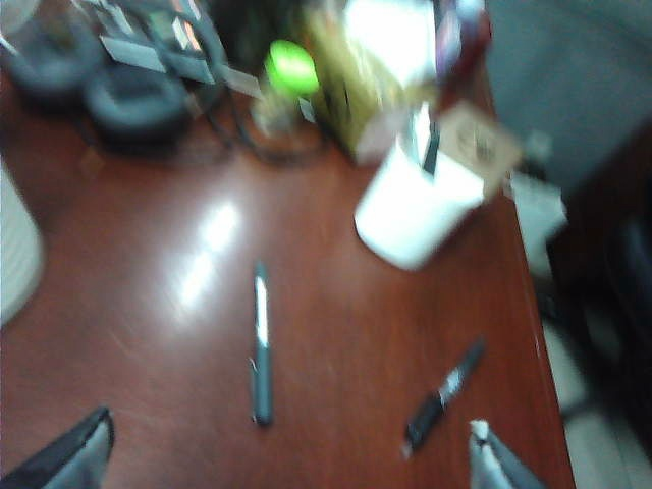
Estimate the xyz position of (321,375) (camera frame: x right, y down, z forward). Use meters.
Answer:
(-0.010, 0.099, 0.352)

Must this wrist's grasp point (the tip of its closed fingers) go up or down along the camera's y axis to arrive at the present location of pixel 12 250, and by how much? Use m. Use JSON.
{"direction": "up", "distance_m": 0.035}

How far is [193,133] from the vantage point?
485 mm

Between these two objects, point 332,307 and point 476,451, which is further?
point 332,307

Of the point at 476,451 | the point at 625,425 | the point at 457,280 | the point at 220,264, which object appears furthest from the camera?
the point at 625,425

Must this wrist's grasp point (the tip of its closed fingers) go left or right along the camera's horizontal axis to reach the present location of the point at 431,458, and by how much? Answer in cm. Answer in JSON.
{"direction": "right", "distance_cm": 8.0}

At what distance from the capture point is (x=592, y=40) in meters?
1.498

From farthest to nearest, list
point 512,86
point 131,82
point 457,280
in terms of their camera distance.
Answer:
point 512,86
point 457,280
point 131,82

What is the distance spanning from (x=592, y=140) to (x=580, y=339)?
737 millimetres

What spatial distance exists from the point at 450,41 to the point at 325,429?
0.492 meters

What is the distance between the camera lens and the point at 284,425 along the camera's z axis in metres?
0.318

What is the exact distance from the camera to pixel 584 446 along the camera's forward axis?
133.4cm

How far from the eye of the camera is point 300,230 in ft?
1.465

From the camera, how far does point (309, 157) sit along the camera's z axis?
0.530 metres

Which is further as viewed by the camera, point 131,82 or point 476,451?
point 131,82

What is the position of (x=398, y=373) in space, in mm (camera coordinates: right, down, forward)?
(52, 104, 378)

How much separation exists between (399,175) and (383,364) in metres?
0.163

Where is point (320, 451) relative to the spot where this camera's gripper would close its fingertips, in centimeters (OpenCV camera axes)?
(0.0, 10.2, 22.0)

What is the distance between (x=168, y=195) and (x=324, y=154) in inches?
7.75

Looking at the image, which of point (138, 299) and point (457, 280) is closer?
point (138, 299)

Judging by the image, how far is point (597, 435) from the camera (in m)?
1.379

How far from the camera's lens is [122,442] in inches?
3.57

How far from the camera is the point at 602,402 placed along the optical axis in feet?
4.693

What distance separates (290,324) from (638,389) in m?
1.466

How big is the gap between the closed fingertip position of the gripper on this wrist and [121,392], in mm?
243

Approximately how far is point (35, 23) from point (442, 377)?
49.7 centimetres

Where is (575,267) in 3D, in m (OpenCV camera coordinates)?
(0.877, 0.079, 1.696)
